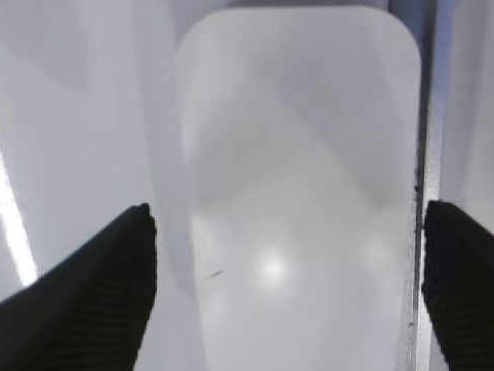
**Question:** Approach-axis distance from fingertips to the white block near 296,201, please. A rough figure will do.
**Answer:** 11 mm.

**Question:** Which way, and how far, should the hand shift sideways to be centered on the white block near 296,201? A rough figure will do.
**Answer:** Right: 2 mm.

